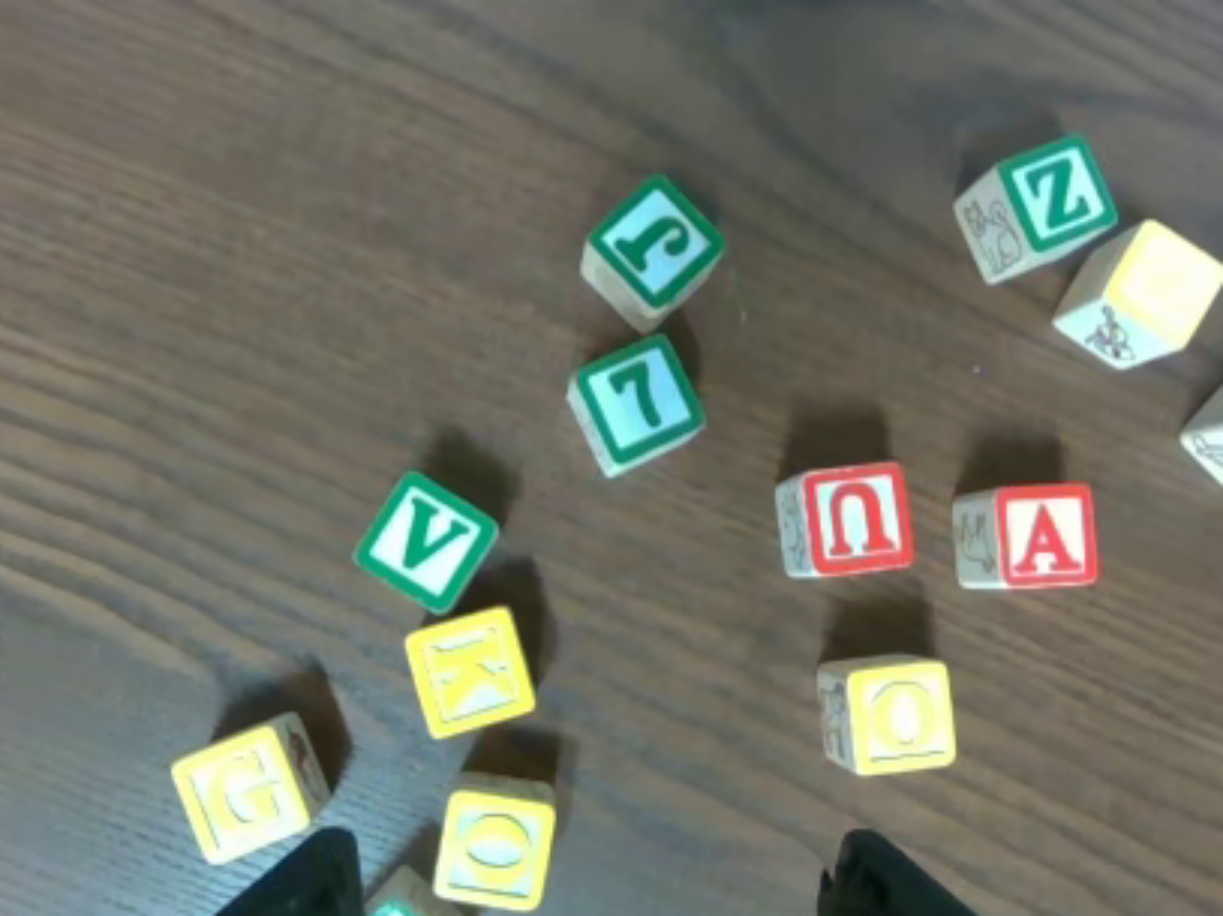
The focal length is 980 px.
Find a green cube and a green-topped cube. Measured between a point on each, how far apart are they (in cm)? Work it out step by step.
Green cube: pixel (431, 539), depth: about 27.0 cm
Green-topped cube: pixel (629, 391), depth: about 27.6 cm
Offset across the image: about 6.9 cm
Depth offset = 27.6 - 27.0 = 0.6 cm
Distance = sqrt(offset across the image^2 + depth offset^2) = sqrt(6.9^2 + 0.6^2) = 6.9 cm
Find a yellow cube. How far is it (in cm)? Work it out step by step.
Pixel: (464, 650)
Edges: (454, 618), (486, 725)
Span in the image = sqrt((486 - 454)^2 + (725 - 618)^2) = 112 px
Physical span: about 3.0 cm
Depth = focal length * physical span / span in the image = 980 * 3.0 / 112 = 26.2 cm
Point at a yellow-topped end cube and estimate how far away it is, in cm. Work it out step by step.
Pixel: (884, 692)
Edges: (881, 659), (895, 772)
Span in the image = sqrt((895 - 881)^2 + (772 - 659)^2) = 114 px
Physical span: about 3.2 cm
Depth = focal length * physical span / span in the image = 980 * 3.2 / 114 = 27.5 cm
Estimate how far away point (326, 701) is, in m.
0.296
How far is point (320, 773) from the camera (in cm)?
29.0
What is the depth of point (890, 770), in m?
0.276
